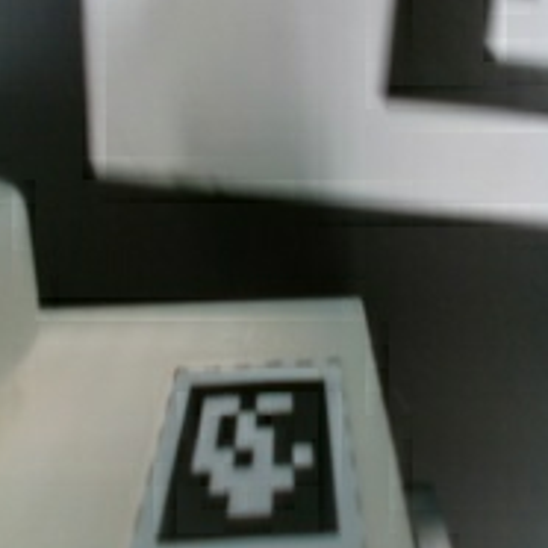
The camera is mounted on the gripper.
1. How far into the scene is the surface at x=7, y=175, counting from the camera, in cm?
9.4 cm.
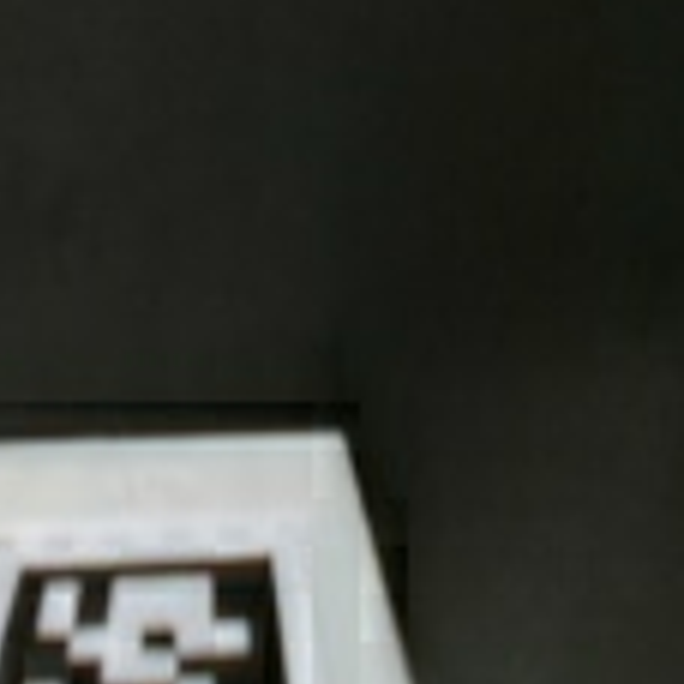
2. How far into the scene is the surface at x=585, y=549, counting from the camera, in cm?
10.1 cm.
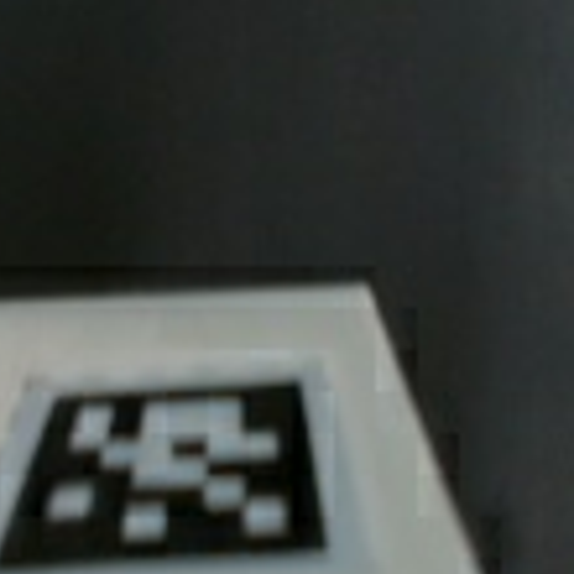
3. How far into the scene is the surface at x=148, y=185, counting from the camera, in cm?
11.8 cm.
